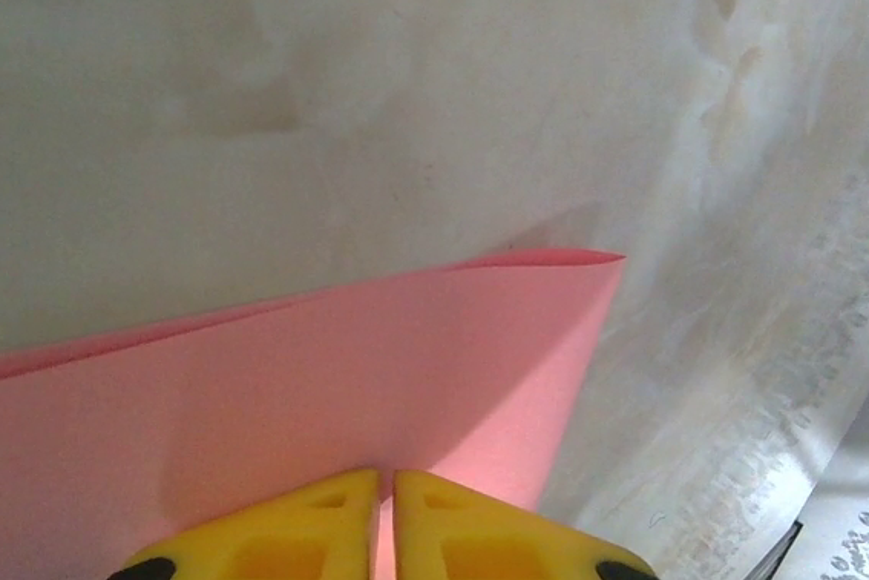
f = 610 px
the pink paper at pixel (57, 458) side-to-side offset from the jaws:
left: 31 mm
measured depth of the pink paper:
57 mm
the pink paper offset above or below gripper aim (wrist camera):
up: 31 mm
